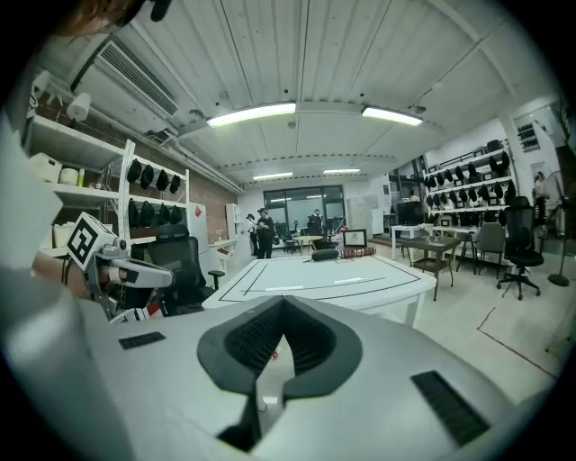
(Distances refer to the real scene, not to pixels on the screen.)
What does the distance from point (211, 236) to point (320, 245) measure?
2.835m

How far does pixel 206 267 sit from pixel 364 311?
2.638 meters

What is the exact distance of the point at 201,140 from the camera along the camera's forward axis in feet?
7.181

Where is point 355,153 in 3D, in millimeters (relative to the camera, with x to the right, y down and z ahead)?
(2006, -2239, 3499)

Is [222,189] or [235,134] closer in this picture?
[235,134]

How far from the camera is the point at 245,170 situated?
144.94 inches

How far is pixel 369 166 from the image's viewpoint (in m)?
4.086

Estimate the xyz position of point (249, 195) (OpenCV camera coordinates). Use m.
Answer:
(-1.399, -1.198, 4.755)

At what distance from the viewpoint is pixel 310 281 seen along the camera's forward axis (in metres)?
0.524

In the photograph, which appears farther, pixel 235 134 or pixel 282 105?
pixel 235 134

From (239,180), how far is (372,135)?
4.154 meters

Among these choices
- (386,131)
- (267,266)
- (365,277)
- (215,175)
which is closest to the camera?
(365,277)

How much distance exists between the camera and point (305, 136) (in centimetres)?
266.0

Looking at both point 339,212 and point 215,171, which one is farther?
point 339,212

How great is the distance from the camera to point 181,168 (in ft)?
7.606

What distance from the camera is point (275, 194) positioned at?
477.4cm

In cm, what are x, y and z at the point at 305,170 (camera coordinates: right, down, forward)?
(57.0, -193.3, 428.8)

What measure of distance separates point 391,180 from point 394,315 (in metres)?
6.092

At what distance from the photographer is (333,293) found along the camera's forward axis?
1.327 ft

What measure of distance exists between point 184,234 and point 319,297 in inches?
59.08

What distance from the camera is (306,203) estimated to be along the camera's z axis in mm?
4669

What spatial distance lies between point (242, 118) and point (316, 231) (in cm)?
270.5

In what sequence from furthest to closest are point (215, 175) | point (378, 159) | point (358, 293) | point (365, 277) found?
point (378, 159), point (215, 175), point (365, 277), point (358, 293)
